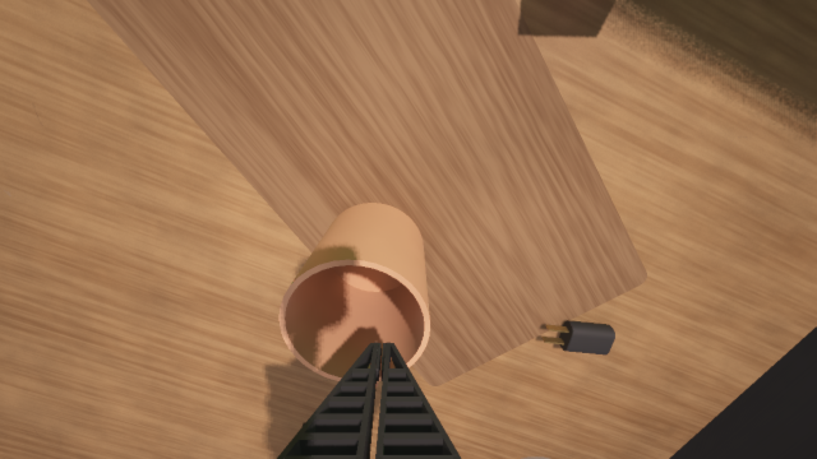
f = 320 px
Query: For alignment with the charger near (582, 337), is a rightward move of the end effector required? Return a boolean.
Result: True
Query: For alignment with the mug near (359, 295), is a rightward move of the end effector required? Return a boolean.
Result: False
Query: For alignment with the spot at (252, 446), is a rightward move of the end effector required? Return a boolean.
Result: False
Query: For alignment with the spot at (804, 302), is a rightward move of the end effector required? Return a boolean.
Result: True
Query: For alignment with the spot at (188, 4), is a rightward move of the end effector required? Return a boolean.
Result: False
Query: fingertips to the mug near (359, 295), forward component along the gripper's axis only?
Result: ~3.7 inches
